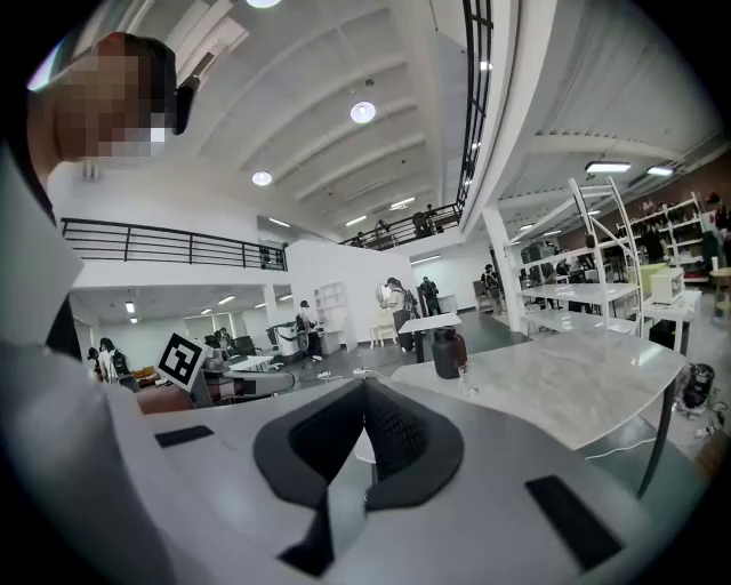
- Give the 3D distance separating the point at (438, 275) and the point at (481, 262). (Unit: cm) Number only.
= 161.0
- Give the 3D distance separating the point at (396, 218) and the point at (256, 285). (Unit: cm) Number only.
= 735.0
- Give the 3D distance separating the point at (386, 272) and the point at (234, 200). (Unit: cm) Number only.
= 514.7
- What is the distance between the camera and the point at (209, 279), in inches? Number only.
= 127.8
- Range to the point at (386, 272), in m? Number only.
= 4.233
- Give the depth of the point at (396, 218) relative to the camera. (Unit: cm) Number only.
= 863.6
